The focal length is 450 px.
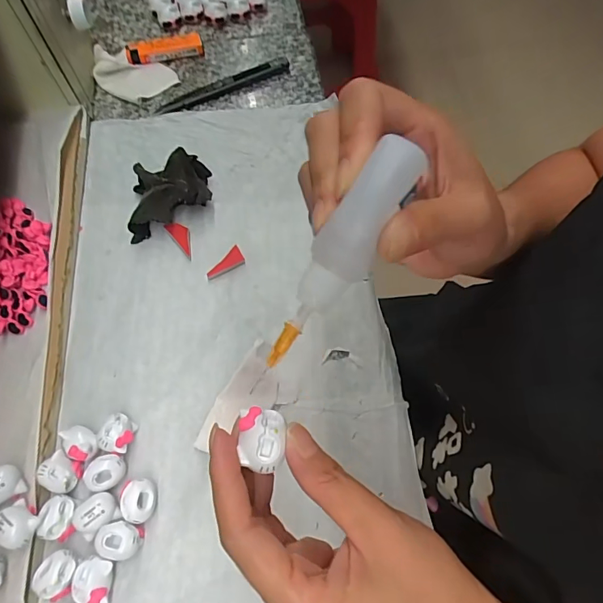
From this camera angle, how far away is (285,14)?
52.0 centimetres

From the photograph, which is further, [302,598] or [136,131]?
[136,131]

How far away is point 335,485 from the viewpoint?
175 millimetres

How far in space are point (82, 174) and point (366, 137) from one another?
0.342 meters

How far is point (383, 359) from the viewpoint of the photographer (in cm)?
33.5

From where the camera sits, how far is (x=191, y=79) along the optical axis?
1.548ft

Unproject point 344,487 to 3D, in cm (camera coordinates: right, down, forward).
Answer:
(1.7, 7.2, 17.5)

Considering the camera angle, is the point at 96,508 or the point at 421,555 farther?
the point at 96,508

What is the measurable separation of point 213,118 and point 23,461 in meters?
0.336

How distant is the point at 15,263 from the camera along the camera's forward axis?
0.345 meters

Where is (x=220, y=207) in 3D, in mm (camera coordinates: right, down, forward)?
(-72, -82, 396)

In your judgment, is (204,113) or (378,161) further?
(204,113)

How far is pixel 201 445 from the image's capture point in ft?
0.992

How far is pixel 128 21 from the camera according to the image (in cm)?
51.7

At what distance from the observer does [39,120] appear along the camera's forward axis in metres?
0.411

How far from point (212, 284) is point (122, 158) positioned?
6.48 inches

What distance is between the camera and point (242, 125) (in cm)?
43.6

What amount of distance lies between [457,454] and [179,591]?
0.185 m

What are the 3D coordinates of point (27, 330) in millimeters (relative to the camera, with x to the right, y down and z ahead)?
(-202, 22, 332)

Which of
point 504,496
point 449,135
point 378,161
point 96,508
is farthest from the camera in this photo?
point 96,508

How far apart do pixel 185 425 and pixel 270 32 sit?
44.1cm

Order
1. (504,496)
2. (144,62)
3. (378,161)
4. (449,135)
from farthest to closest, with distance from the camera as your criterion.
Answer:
(144,62) > (504,496) > (449,135) > (378,161)

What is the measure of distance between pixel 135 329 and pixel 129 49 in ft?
1.026
